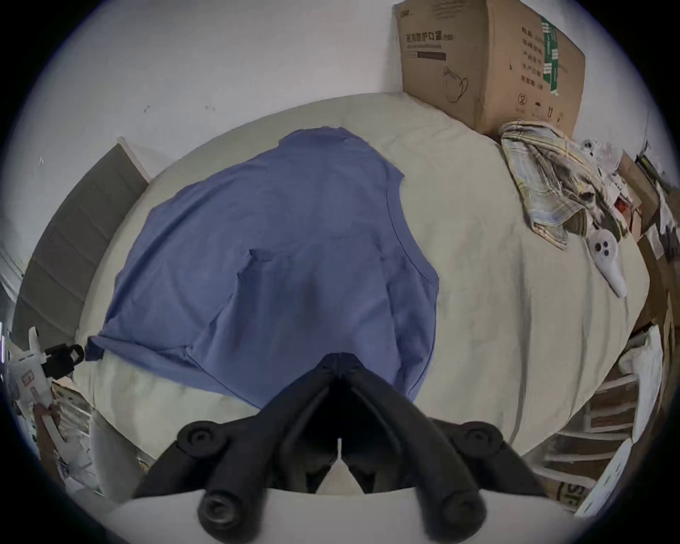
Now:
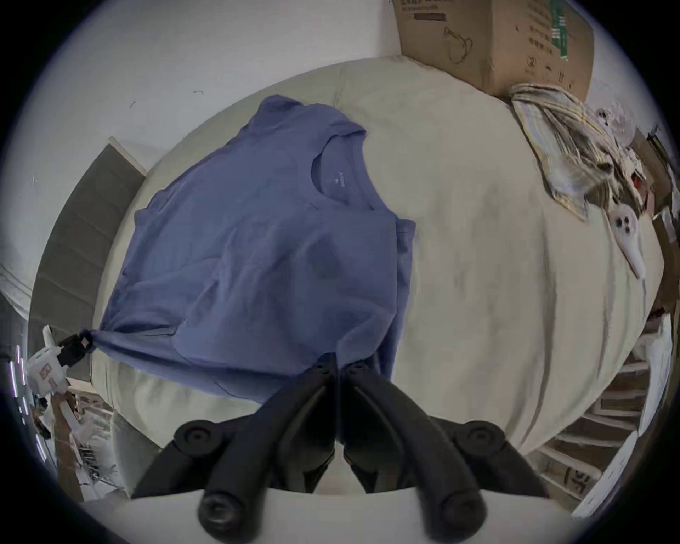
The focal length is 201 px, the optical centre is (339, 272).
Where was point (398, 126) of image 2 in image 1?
[393, 162]
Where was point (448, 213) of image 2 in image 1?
[433, 243]
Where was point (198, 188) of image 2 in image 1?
[202, 203]
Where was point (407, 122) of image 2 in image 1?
[401, 158]
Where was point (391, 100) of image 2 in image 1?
[389, 136]
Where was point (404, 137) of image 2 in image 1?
[398, 173]
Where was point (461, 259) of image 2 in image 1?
[443, 284]
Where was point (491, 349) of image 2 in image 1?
[471, 365]
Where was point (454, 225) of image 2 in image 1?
[438, 254]
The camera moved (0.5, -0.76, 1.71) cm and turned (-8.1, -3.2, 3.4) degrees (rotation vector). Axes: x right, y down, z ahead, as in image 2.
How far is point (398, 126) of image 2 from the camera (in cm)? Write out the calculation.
Same point in image 1: (393, 162)
Lens distortion: too large to triangulate
Depth: about 24.2 cm
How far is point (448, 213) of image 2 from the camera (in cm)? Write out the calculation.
Same point in image 1: (433, 243)
Lens distortion: too large to triangulate
Depth: about 17.3 cm
